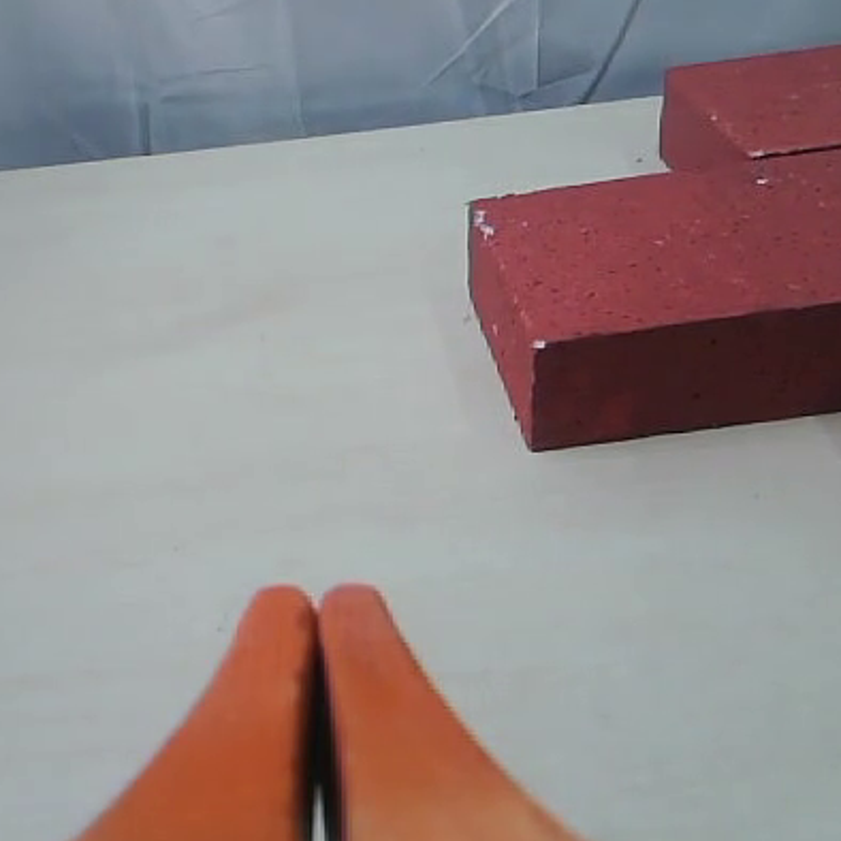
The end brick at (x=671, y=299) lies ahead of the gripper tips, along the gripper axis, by 27.6 centimeters.
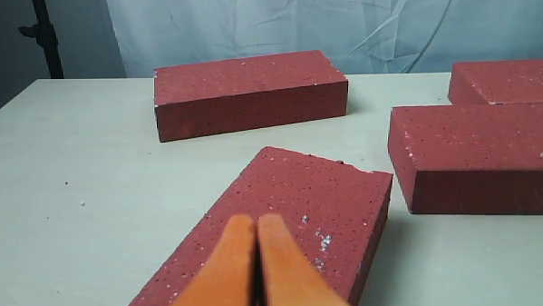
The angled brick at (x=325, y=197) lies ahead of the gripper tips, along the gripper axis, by 21.3 centimeters.
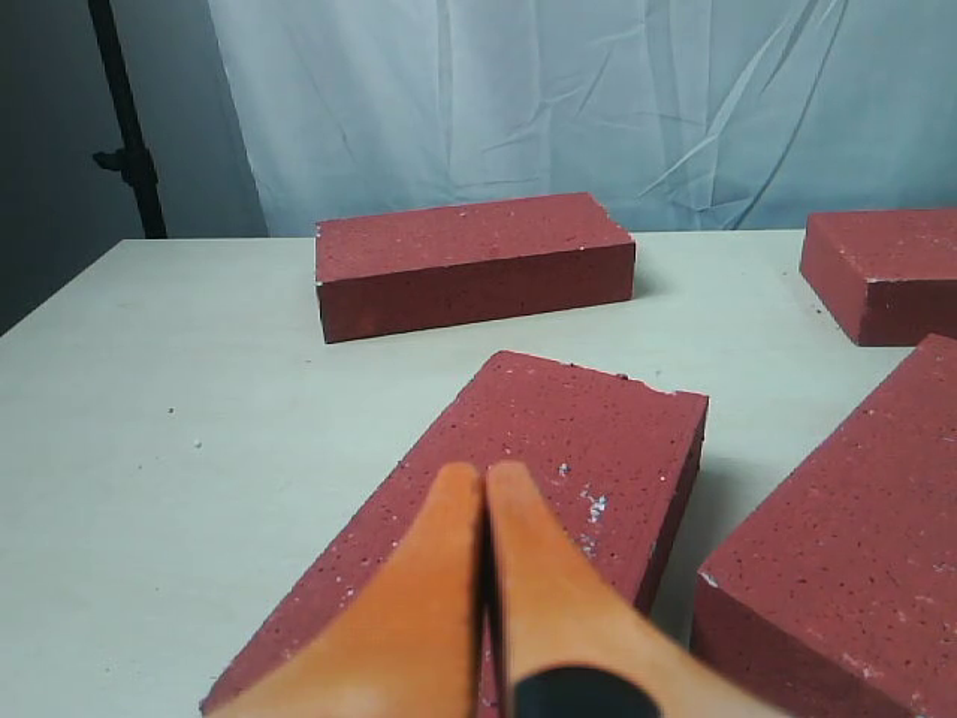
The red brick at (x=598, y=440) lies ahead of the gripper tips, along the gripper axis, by 21.1 centimeters.
